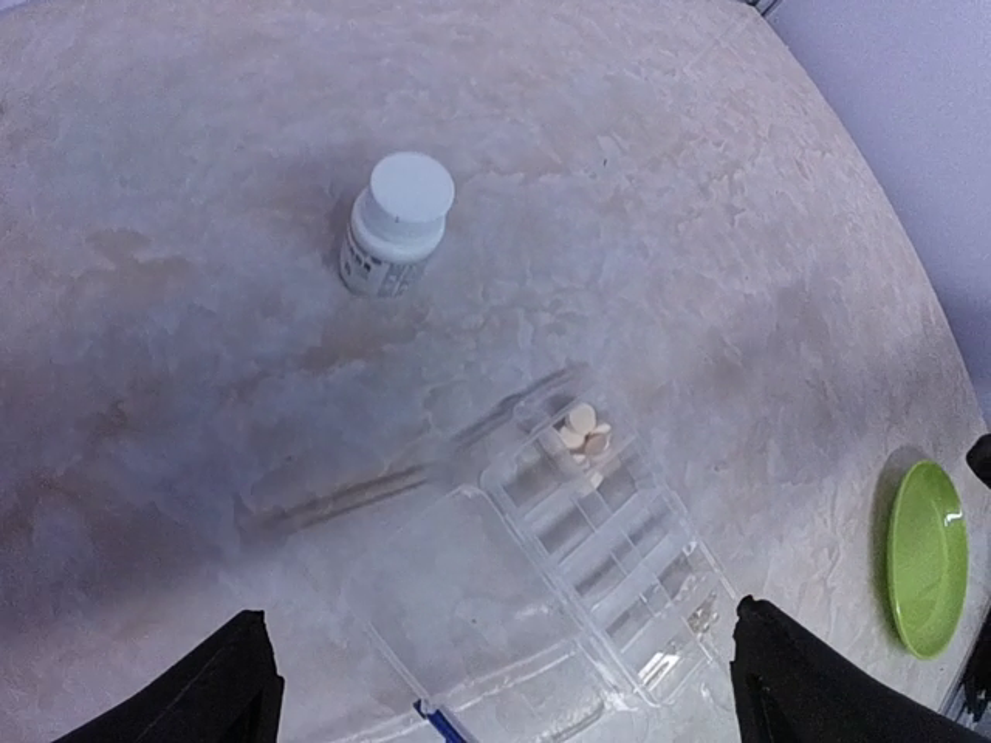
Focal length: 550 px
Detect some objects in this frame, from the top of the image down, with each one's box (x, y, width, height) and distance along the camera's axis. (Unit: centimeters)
- white pill bottle: [339, 152, 116, 145]; 16.7 cm
- clear plastic pill organizer: [347, 373, 389, 368]; 20.9 cm
- white pill: [567, 402, 29, 35]; 22.7 cm
- white pill: [557, 426, 28, 24]; 22.7 cm
- white pill: [584, 433, 26, 24]; 23.3 cm
- green plate: [887, 460, 81, 198]; 31.4 cm

